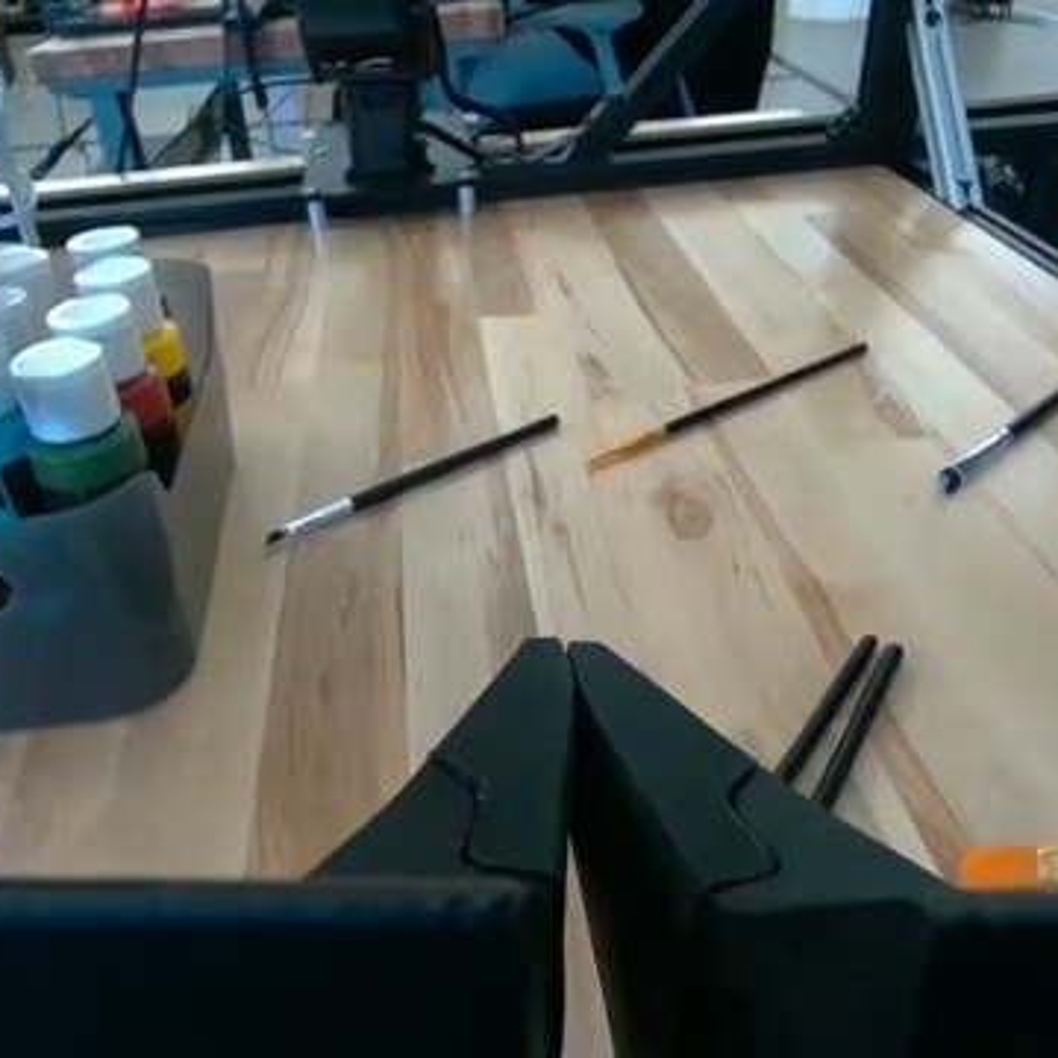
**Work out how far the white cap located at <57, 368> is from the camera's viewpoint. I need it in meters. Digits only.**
0.271

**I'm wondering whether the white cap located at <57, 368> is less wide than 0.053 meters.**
Yes.

